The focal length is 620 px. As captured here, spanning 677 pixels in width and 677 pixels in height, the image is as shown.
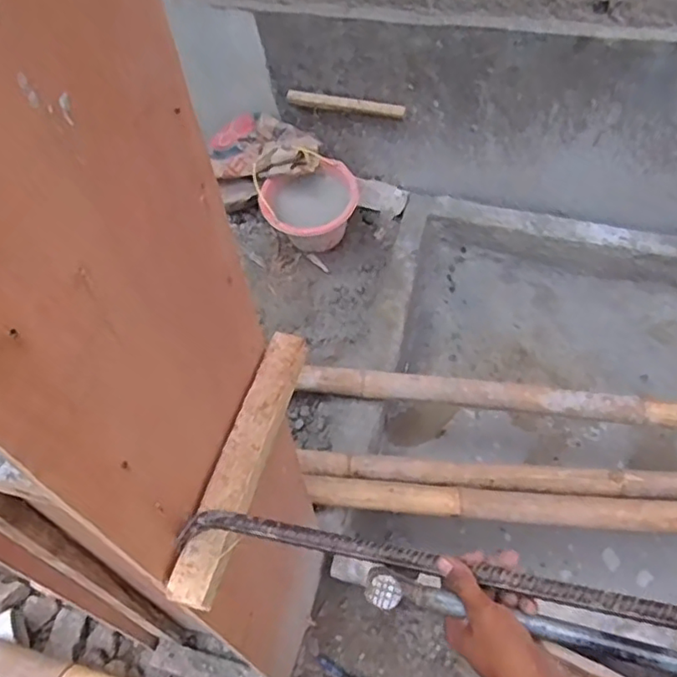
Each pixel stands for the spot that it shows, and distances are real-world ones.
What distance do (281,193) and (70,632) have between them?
131.2 centimetres

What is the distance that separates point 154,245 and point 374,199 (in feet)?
5.455

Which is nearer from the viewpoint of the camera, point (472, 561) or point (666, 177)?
point (472, 561)

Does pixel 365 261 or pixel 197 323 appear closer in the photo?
pixel 197 323

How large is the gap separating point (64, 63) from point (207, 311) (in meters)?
0.290

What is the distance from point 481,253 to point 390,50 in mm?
703

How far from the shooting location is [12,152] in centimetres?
34.6

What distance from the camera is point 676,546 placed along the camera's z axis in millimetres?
1557

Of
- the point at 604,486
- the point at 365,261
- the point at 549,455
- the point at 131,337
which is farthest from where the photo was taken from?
the point at 365,261

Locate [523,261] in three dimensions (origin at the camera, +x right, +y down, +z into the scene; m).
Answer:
(0.615, -0.257, 2.062)

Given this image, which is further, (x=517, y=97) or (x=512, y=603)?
(x=517, y=97)

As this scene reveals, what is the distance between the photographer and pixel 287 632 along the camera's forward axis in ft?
4.650

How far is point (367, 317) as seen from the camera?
182.5 cm

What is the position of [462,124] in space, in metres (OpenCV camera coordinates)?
(0.376, -0.647, 1.880)

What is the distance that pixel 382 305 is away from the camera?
71.28 inches

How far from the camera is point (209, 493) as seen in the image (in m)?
0.690

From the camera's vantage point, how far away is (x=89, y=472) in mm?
475

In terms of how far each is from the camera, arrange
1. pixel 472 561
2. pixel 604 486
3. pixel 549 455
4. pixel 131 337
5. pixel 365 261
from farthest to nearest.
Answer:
pixel 365 261 > pixel 549 455 > pixel 604 486 > pixel 472 561 > pixel 131 337

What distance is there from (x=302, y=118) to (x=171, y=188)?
5.325 feet

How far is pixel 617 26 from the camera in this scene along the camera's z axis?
1600 mm

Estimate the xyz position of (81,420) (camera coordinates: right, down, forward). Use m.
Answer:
(-0.188, 0.060, 0.455)

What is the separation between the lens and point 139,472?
555 millimetres

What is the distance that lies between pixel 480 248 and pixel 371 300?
46.8 cm
